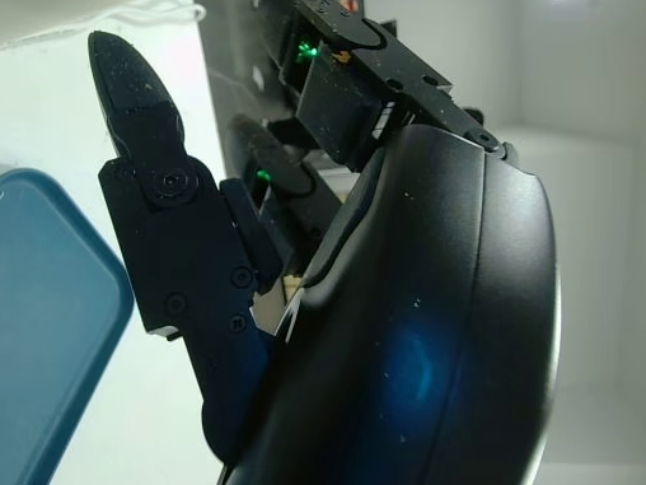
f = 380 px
Question: the depth at point (523, 4), in meters? Just the number.
Answer: 3.40

Question: the depth at point (160, 429), in meters? Just the number.
Answer: 0.41

Question: the depth at point (179, 423), in meters? Just the number.
Answer: 0.44

Question: the depth at point (492, 75), in meters? Just the number.
Answer: 3.64

